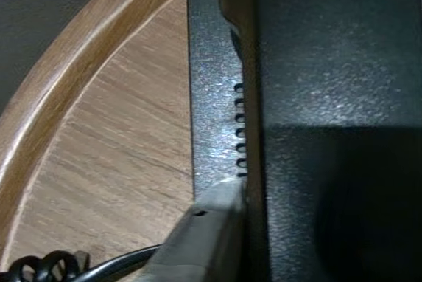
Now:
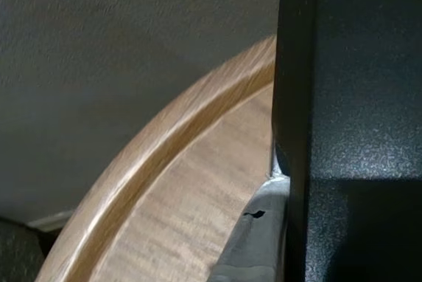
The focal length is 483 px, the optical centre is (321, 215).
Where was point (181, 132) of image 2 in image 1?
[108, 31]
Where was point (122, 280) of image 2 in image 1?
[58, 198]
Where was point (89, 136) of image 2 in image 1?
hidden
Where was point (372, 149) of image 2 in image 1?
moved
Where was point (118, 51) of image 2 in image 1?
out of view
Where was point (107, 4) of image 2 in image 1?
out of view
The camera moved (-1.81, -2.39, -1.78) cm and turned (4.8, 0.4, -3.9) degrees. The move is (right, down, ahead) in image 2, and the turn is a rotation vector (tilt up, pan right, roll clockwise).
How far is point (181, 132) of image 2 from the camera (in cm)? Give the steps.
Match in image 1: (108, 31)
Lens distortion: small
Corrected for the turn = (108, 31) rotated by (-4.8, -0.4, 3.9) degrees = (122, 62)
Shift in y = 62 - 132 = -70 px
Pixels from centre = 62 - 215 = -153 px
Depth = (focal length * move down - pixels from centre * move ahead) / shift = (483 * (-2.39) - (-153) * (-1.78)) / (-70) = (-1154.37 - 272.34) / (-70) = -1426.71 / (-70) = 20.4 cm
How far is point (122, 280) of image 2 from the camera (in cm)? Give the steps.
Match in image 1: (58, 198)
Lens distortion: small
Corrected for the turn = (58, 198) rotated by (-4.8, -0.4, 3.9) degrees = (54, 220)
Shift in x = 54 - 122 = -68 px
Pixels from centre = 54 - 321 = -267 px
Depth = (focal length * move right - pixels from centre * move ahead) / shift = (483 * (-1.81) - (-267) * (-1.78)) / (-68) = (-874.23 - 475.26) / (-68) = -1349.49 / (-68) = 19.8 cm
